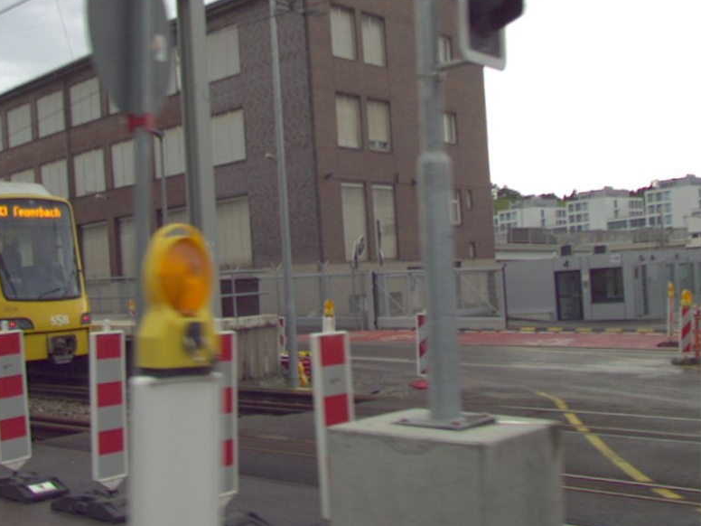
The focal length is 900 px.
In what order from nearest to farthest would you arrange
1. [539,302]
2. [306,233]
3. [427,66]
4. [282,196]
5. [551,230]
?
[427,66] → [282,196] → [539,302] → [306,233] → [551,230]

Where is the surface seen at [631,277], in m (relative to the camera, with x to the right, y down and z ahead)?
(11.40, 0.61, 38.42)

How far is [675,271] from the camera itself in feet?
138

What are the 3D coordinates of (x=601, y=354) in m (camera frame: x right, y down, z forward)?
(6.36, 2.29, 23.93)

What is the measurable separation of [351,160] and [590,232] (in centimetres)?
2763

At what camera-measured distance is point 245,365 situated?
18.3 ft

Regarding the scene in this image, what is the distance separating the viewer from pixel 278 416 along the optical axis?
38.9 ft

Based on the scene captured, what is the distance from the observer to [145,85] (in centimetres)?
296

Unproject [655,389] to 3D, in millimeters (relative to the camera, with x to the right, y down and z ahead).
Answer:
(4771, 1955, 14862)

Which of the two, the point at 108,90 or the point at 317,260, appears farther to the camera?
the point at 317,260

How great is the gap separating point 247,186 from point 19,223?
99.2ft

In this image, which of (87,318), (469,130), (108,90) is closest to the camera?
(108,90)

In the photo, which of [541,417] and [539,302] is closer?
[541,417]

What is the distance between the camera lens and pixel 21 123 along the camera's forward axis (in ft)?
197

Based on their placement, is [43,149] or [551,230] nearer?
[43,149]

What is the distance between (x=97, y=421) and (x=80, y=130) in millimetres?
46598

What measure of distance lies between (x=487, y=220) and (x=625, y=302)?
1772cm

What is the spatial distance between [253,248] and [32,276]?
2968cm

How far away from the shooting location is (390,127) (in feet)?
159

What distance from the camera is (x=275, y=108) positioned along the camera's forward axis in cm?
1836

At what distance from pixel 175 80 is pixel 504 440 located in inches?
273

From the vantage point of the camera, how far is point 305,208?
4386cm

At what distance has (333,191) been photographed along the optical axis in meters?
44.3
